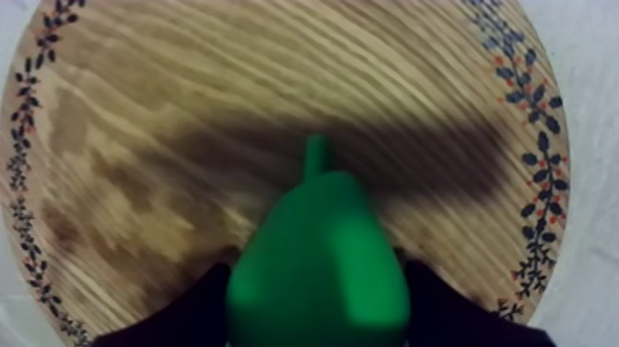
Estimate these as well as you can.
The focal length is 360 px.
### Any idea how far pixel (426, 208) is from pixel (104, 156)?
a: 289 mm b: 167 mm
b

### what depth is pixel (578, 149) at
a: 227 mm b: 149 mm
b

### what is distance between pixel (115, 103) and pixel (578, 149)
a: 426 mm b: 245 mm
b

